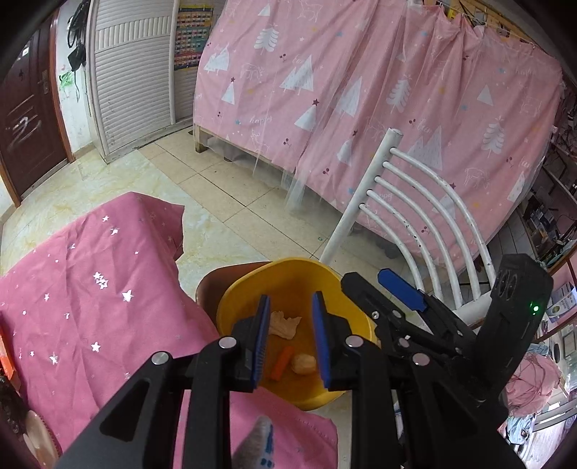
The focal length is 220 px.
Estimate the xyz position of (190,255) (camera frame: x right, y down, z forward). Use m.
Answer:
(-0.504, 0.050, 1.048)

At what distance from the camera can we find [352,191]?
1.044m

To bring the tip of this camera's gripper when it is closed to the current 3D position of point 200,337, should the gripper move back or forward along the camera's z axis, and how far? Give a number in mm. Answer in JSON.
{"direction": "forward", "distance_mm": 41}

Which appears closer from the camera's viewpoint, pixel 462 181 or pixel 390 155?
pixel 390 155

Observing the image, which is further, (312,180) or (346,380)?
(312,180)

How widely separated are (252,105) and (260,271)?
114.8cm

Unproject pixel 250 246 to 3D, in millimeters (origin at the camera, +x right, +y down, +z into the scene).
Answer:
(-208, 5, 1156)

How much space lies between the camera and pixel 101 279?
0.559 feet

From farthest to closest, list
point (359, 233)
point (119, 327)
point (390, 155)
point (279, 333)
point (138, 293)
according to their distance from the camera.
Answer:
1. point (359, 233)
2. point (279, 333)
3. point (390, 155)
4. point (138, 293)
5. point (119, 327)

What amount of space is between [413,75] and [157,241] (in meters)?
1.099

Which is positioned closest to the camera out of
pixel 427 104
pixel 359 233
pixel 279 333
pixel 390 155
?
pixel 390 155

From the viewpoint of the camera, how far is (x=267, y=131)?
1.138 metres

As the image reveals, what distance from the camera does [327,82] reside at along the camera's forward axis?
84.0cm

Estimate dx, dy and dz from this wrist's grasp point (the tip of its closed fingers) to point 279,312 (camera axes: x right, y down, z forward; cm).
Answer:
(-2.3, 11.3, 34.3)

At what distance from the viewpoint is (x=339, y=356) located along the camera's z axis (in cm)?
7.4

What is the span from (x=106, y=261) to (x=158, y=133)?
207.4 centimetres

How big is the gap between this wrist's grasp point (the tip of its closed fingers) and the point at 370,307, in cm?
5.3

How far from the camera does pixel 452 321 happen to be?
6.17 inches

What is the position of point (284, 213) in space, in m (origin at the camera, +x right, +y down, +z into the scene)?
(-0.032, -0.203, 1.350)

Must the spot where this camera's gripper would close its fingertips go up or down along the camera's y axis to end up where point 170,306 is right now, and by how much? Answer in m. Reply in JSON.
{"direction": "down", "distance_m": 0.021}

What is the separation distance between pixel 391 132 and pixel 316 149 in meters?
0.753

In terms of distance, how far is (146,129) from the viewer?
1.503 metres

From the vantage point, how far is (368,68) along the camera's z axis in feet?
2.324

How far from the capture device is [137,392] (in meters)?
0.047

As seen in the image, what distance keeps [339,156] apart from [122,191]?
1.442 meters

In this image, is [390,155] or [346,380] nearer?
[346,380]

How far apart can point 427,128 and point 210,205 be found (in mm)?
1255
